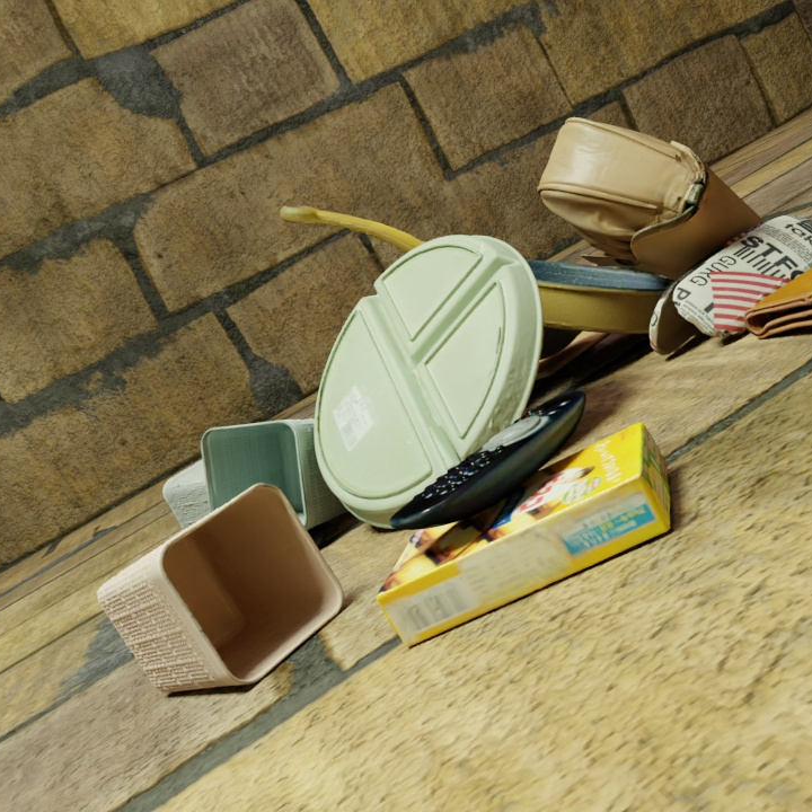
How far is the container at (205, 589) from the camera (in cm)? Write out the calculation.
Endpoints: (135, 659), (314, 542)
Physical size ≈ 12.7 cm
Apparent size = √((314 − 135)² + (659 − 542)²) = 214 px
Focal length ≈ 1030 px
Depth = focal length × physical size / apparent size = 1030 × 12.7 / 214 = 61.1 cm
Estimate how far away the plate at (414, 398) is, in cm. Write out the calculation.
Endpoints: (317, 461), (534, 278)
Physical size ≈ 20.7 cm
Apparent size = √((534 − 317)² + (461 − 278)²) = 284 px
Depth = focal length × physical size / apparent size = 1030 × 20.7 / 284 = 75.1 cm
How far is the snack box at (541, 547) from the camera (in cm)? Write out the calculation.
Endpoints: (380, 608), (667, 469)
Physical size ≈ 15.5 cm
Apparent size = √((667 − 380)² + (608 − 469)²) = 319 px
Depth = focal length × physical size / apparent size = 1030 × 15.5 / 319 = 50.0 cm
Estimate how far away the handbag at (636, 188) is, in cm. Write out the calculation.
Endpoints: (565, 121), (712, 254)
Physical size ≈ 16.2 cm
Apparent size = √((712 − 565)² + (254 − 121)²) = 198 px
Depth = focal length × physical size / apparent size = 1030 × 16.2 / 198 = 84.3 cm
